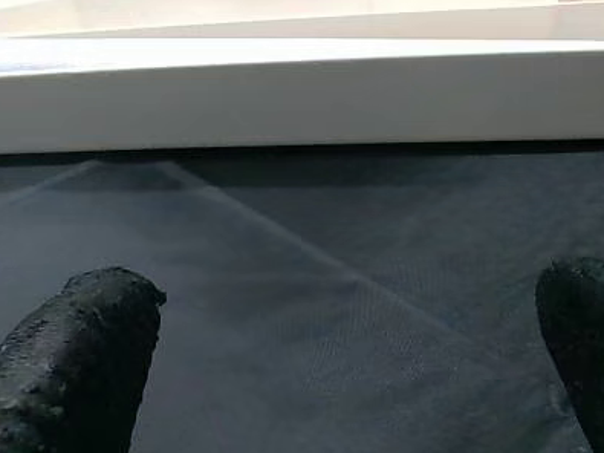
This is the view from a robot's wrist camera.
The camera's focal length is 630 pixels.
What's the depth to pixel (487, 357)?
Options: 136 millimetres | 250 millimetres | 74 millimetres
136 millimetres
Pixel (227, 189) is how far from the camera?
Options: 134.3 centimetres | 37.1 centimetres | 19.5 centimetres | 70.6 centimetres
19.5 centimetres
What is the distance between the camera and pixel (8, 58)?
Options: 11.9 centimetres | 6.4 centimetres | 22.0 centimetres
22.0 centimetres
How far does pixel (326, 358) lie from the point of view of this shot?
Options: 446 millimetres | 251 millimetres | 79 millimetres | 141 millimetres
141 millimetres
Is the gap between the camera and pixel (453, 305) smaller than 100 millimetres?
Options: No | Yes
No
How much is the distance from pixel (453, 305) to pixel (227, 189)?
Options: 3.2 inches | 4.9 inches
3.2 inches
